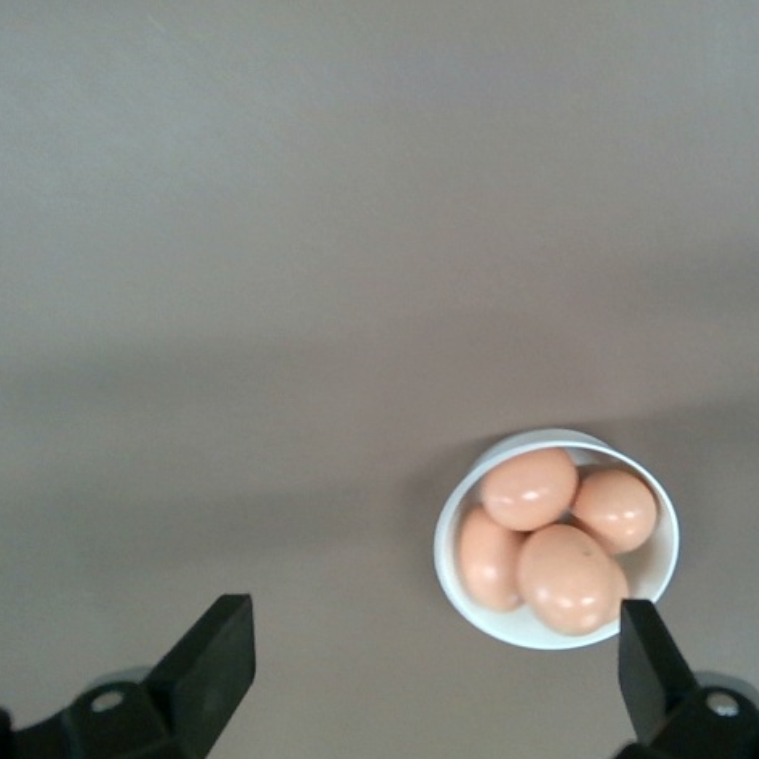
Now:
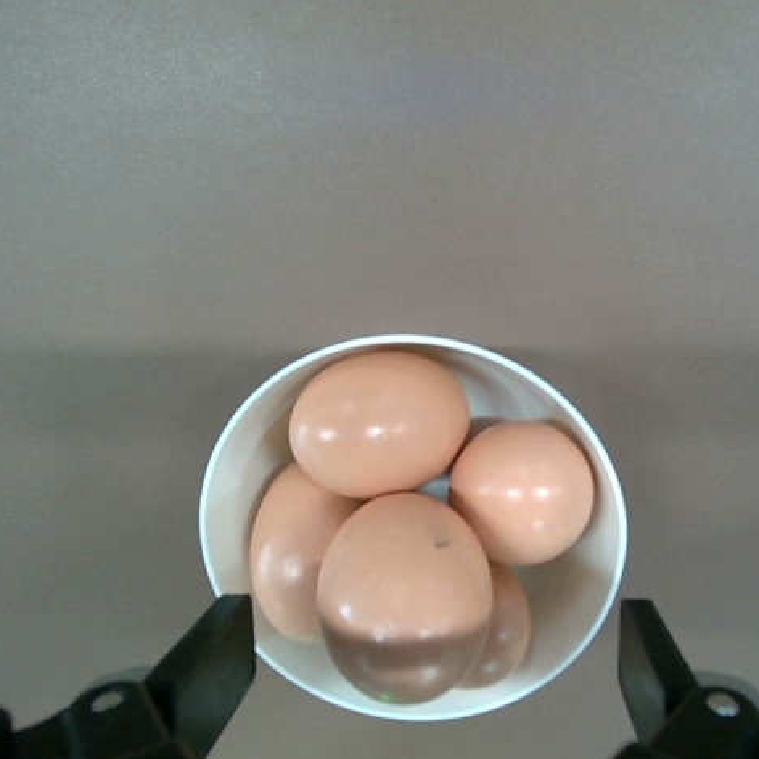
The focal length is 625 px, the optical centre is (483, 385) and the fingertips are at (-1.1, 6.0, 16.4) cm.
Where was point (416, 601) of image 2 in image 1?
[580, 585]
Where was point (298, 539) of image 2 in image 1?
[494, 556]
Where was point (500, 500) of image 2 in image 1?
[606, 522]
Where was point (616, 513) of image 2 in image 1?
[670, 516]
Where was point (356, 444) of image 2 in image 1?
[522, 504]
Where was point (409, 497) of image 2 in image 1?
[557, 528]
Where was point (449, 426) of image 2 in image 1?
[569, 483]
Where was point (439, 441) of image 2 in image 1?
[565, 492]
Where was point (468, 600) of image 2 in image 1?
[605, 580]
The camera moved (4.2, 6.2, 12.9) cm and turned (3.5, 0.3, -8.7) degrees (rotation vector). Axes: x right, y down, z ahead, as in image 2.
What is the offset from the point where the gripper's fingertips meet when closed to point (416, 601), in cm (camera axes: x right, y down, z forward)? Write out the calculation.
Same point in image 1: (580, 585)
Lens distortion: small
With the camera's turn undone = (580, 585) rotated by (-3.5, -0.3, 8.7) degrees = (544, 640)
Disparity in x = 544 - 416 = 128 px
Pixels from centre = 544 - 483 = 61 px
Depth = (focal length * move right - pixels from centre * move ahead) / disparity = (625 * 4.2 - 61 * 12.9) / 128 = (2625 - 786.9) / 128 = 1838.1 / 128 = 14.4 cm
Right of the camera = (x - centre x) * depth / focal length = (416 - 483) * 14.4 / 625 = -1.5 cm
Down from the camera = (y - centre y) * depth / focal length = (601 - 385) * 14.4 / 625 = 5.0 cm
From the fingertips = (right, down, depth) - fingertips = (-1.5, 5.0, 14.4) - (-1.1, 6.0, 16.4) = (-0.4, -1.0, -2.0) cm
Between the fingers? maybe
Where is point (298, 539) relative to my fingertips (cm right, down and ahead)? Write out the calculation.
Same point in image 1: (494, 556)
Lens distortion: small
With the camera's turn undone = (494, 556) rotated by (-3.5, -0.3, 8.7) degrees = (462, 597)
Disparity in x = 462 - 298 = 164 px
Pixels from centre = 462 - 483 = -21 px
Depth = (focal length * move right - pixels from centre * move ahead) / disparity = (625 * 4.2 - (-21) * 12.9) / 164 = (2625 - (-270.9)) / 164 = 2895.9 / 164 = 17.7 cm
Right of the camera = (x - centre x) * depth / focal length = (298 - 483) * 17.7 / 625 = -5.2 cm
Down from the camera = (y - centre y) * depth / focal length = (539 - 385) * 17.7 / 625 = 4.4 cm
From the fingertips = (right, down, depth) - fingertips = (-5.2, 4.4, 17.7) - (-1.1, 6.0, 16.4) = (-4.1, -1.6, 1.3) cm
Between the fingers? maybe
